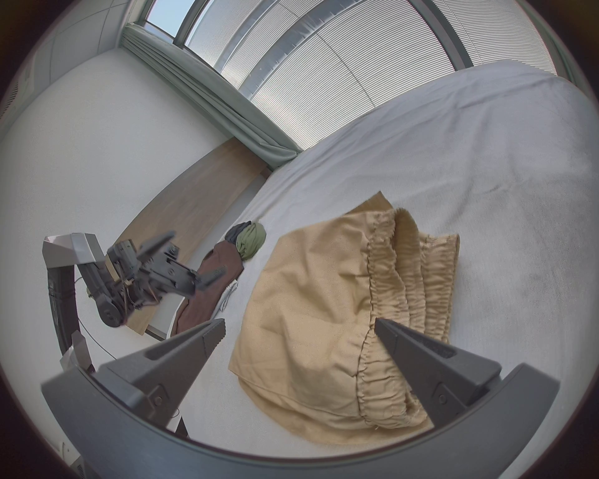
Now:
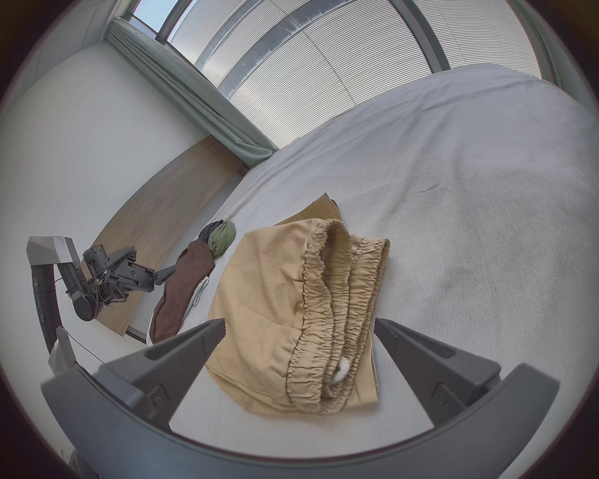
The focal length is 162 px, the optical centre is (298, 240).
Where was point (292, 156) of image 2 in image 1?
[322, 155]
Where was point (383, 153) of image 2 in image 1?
[431, 151]
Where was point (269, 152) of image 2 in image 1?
[293, 154]
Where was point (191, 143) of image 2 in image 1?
[215, 145]
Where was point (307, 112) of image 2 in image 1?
[332, 112]
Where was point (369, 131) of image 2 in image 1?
[407, 129]
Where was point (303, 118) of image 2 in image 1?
[327, 118]
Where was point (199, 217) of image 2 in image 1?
[223, 218]
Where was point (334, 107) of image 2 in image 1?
[359, 106]
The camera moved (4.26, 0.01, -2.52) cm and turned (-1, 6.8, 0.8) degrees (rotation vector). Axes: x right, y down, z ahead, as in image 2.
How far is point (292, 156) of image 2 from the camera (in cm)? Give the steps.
Same point in image 1: (322, 155)
Lens distortion: too large to triangulate
Depth by eye ≈ 66.9 cm
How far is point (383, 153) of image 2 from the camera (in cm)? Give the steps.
Same point in image 1: (431, 151)
Lens distortion: too large to triangulate
Depth by eye ≈ 25.2 cm
